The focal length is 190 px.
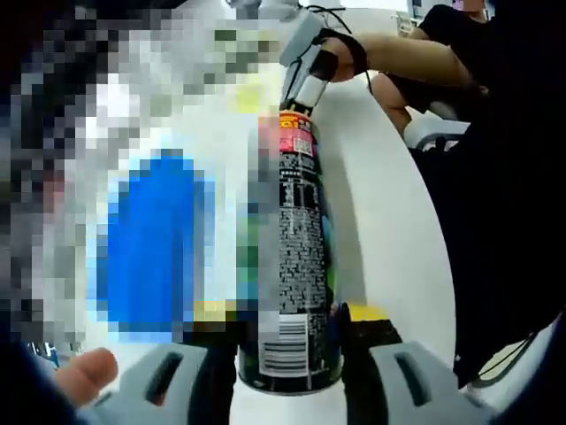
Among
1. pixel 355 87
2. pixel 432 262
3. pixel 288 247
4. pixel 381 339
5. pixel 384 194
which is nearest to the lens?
pixel 381 339

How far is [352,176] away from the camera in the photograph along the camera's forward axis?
0.600 feet

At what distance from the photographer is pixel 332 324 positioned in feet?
0.279

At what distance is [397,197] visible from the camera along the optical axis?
158 millimetres

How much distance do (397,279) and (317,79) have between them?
0.183 meters

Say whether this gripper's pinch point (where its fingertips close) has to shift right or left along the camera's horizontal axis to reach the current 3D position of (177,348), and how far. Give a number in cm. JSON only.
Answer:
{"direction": "left", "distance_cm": 4.1}

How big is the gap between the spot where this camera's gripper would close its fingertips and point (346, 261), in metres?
0.058

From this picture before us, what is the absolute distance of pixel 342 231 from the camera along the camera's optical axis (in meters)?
0.162

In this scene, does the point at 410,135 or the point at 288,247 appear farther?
the point at 410,135

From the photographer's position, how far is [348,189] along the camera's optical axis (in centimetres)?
17.8

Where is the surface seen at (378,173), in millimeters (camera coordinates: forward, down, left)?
(175, -44, -93)

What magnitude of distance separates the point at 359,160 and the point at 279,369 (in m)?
0.199

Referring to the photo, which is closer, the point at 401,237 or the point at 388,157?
the point at 401,237

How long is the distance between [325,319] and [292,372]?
1.30 inches

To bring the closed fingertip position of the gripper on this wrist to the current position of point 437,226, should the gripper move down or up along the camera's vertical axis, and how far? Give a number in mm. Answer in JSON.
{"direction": "up", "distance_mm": 42}

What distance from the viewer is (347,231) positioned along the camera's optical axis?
0.161 metres

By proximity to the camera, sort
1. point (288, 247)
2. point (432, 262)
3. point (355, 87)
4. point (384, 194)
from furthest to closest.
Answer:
point (355, 87) → point (384, 194) → point (432, 262) → point (288, 247)

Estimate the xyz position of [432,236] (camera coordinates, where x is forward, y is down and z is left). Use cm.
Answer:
(13.2, 1.8, -12.8)

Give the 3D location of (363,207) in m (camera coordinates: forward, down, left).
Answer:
(0.165, -0.009, -0.069)

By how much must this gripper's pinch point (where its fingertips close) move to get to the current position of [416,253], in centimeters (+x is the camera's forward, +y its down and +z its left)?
(0.8, -1.9, -11.1)

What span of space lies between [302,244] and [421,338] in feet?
0.432

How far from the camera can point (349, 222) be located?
0.536 ft

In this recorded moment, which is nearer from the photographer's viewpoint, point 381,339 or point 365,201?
point 381,339

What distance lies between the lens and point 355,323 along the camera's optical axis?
7.5cm

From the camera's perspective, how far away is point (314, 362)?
0.070 m

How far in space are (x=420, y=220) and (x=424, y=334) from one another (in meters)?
0.102

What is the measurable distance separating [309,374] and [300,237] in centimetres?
7.3
